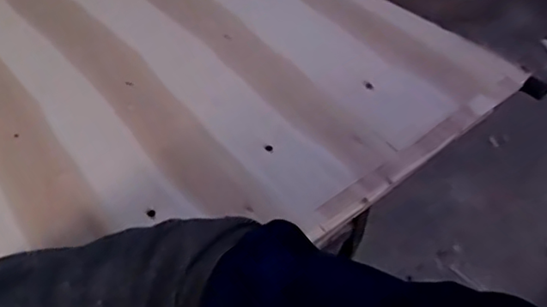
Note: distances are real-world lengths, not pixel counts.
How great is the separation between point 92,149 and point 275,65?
0.32m

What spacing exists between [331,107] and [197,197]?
10.06 inches

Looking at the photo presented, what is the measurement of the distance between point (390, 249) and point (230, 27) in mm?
993

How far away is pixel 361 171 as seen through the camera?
786mm

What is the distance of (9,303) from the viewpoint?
12.38 inches

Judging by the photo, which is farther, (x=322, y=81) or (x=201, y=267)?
(x=322, y=81)

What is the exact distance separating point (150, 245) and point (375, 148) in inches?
21.17

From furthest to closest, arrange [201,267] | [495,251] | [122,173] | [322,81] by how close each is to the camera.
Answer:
[495,251]
[322,81]
[122,173]
[201,267]

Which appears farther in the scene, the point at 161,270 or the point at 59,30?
the point at 59,30

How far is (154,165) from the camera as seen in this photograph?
2.435 ft

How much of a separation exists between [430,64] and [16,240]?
679mm

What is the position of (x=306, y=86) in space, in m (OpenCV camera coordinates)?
(0.048, -0.103, 0.891)

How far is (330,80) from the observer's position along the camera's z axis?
0.91 meters

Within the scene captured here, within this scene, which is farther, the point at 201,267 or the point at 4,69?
the point at 4,69

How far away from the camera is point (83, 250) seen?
0.33m

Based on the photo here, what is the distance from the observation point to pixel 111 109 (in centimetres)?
82.5

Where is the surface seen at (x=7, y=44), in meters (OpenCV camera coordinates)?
(-0.447, -0.182, 0.907)

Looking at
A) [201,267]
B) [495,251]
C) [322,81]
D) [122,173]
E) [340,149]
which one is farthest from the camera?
[495,251]

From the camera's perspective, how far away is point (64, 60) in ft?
2.93

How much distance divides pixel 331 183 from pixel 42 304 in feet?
1.63

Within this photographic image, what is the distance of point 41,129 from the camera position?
0.79 meters

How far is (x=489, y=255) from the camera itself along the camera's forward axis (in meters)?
1.78

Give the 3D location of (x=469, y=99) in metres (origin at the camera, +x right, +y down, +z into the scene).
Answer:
(0.299, -0.087, 0.961)
